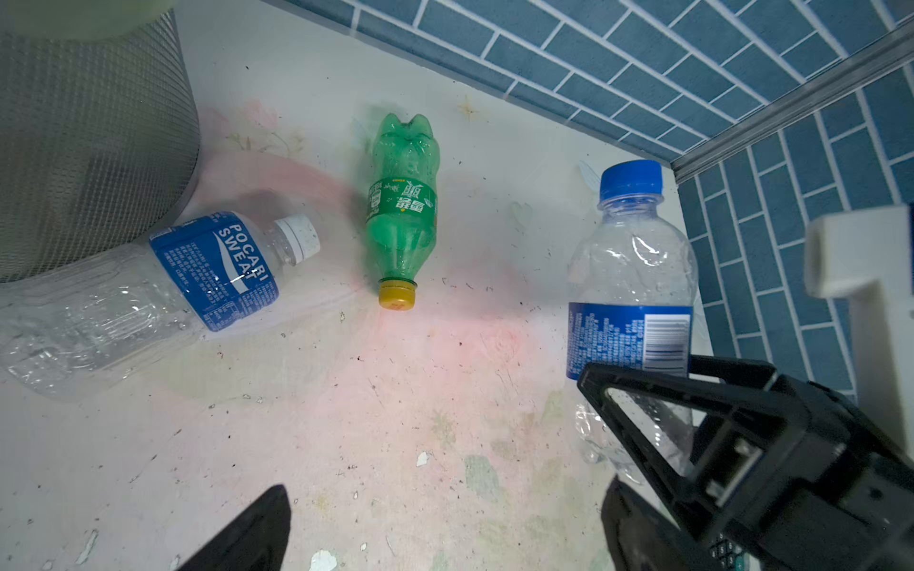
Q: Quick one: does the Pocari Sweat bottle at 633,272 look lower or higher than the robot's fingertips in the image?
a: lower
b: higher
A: b
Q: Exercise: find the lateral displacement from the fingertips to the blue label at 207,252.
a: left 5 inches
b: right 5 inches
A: a
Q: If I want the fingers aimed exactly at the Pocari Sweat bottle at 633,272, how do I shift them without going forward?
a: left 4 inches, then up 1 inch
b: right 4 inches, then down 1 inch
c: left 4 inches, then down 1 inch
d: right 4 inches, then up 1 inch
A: d
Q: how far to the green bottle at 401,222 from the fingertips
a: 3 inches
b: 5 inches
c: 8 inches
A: c
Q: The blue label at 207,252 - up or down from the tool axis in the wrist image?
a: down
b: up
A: b
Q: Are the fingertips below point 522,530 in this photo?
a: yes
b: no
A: b
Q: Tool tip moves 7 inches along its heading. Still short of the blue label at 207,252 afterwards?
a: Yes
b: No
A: b
